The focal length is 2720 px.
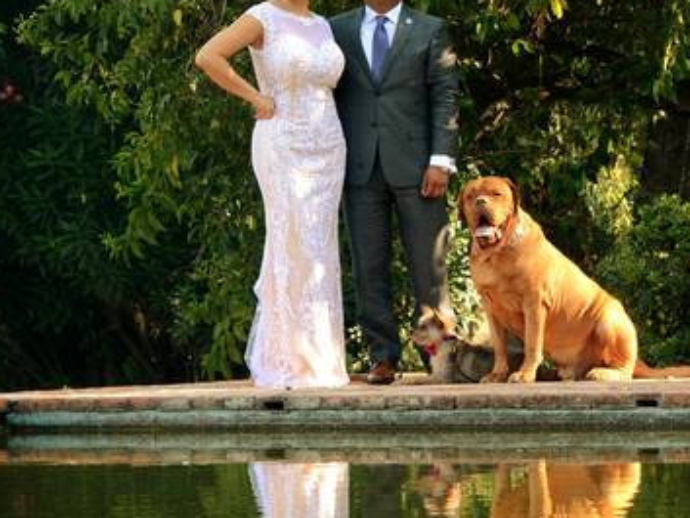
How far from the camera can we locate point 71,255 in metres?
24.7

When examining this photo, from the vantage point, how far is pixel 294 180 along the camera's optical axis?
639 inches

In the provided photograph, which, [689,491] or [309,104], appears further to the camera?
[309,104]

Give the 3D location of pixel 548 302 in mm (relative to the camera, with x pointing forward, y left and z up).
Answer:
(15849, -1188, -251)

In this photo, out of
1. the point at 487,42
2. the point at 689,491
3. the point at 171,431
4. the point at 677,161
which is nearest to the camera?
the point at 689,491

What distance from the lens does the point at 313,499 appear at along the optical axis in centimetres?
1080

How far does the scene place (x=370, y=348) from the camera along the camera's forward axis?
16.6m

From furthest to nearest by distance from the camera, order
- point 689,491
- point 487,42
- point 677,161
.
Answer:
point 677,161
point 487,42
point 689,491

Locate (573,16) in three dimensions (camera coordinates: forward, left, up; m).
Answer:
(20.21, -1.70, 1.80)

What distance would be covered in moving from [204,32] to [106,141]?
502 centimetres

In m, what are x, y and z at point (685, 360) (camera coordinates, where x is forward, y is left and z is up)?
(17.75, -2.23, -0.67)

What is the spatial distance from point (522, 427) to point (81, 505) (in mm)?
4173

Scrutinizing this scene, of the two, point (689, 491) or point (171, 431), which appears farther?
point (171, 431)

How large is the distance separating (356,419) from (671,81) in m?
3.79

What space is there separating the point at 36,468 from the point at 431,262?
3.75m

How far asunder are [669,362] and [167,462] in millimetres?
5352

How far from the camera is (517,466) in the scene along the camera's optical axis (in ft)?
40.1

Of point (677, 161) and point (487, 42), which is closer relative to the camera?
point (487, 42)

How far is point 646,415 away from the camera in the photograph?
47.7ft

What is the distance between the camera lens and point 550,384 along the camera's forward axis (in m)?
15.5

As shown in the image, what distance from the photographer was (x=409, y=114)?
1606 cm

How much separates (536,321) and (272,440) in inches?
75.2

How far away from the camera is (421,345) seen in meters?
16.7
